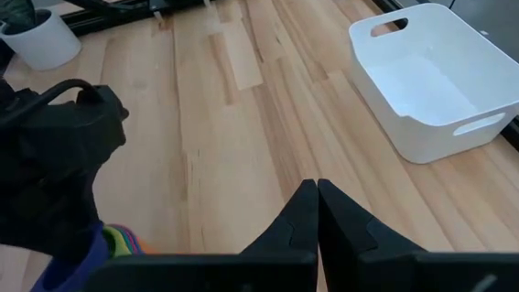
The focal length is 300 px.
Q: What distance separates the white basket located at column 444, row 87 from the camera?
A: Maybe 41.1 cm.
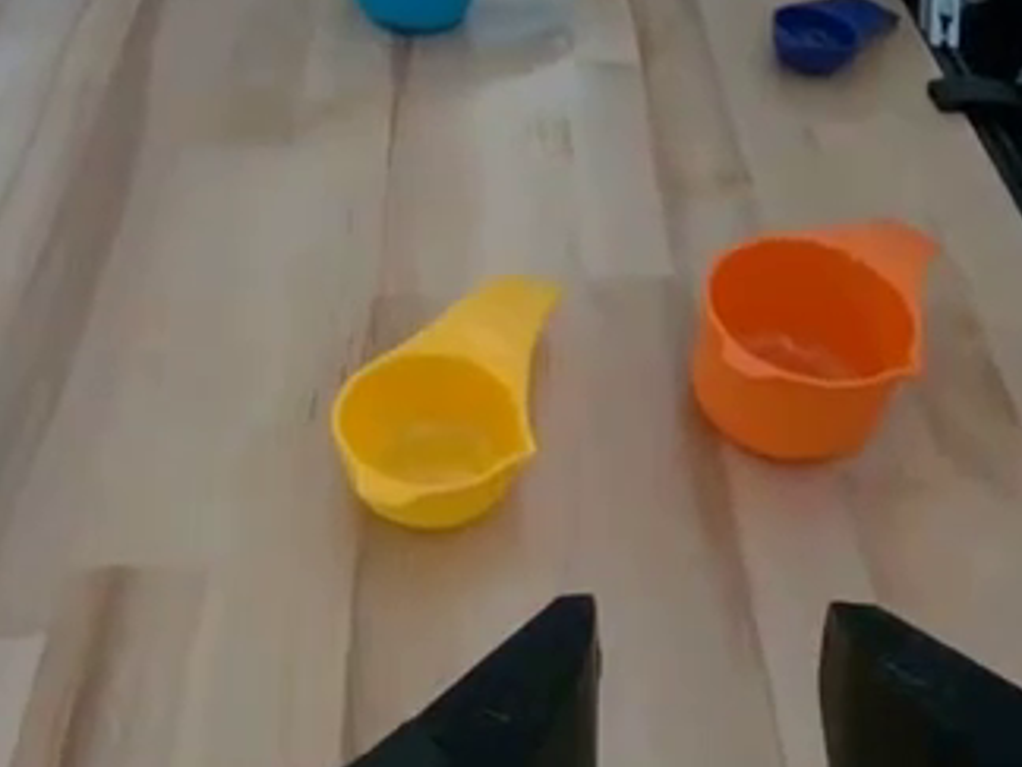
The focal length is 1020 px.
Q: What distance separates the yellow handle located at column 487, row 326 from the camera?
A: Maybe 38.8 cm.
